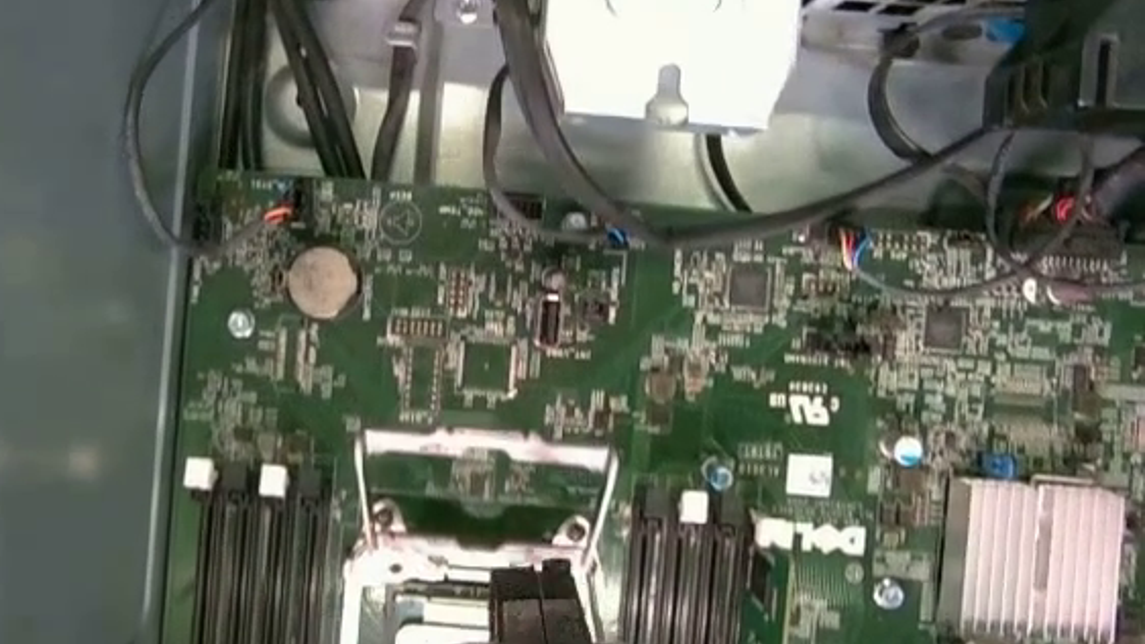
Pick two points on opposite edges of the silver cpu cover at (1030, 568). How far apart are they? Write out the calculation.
Real span: about 4.5 cm
Opposite edges: (1025, 638), (1037, 484)
Span in the image = sqrt((1037 - 1025)^2 + (638 - 484)^2) = 154 px
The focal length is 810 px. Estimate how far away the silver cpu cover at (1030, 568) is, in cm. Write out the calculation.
Distance = focal length * real span / span in the image = 810 * 4.5 / 154 = 23.7 cm
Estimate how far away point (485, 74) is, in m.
0.249
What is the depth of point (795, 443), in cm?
23.5
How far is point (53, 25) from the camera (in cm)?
16.1
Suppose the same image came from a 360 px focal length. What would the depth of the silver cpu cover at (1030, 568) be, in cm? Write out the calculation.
Distance = focal length * real span / span in the image = 360 * 4.5 / 154 = 10.5 cm
